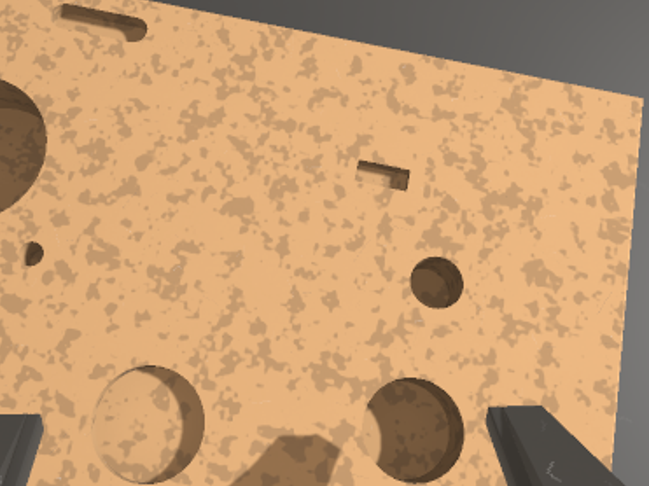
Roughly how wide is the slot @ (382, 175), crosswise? 0.5 centimetres
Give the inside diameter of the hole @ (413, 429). 2.1 centimetres
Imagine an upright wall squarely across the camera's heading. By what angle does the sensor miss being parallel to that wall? 75°
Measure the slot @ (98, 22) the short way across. 0.7 centimetres
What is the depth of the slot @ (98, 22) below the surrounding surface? 0.5 centimetres
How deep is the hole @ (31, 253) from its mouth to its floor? 0.9 centimetres
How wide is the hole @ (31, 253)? 0.5 centimetres
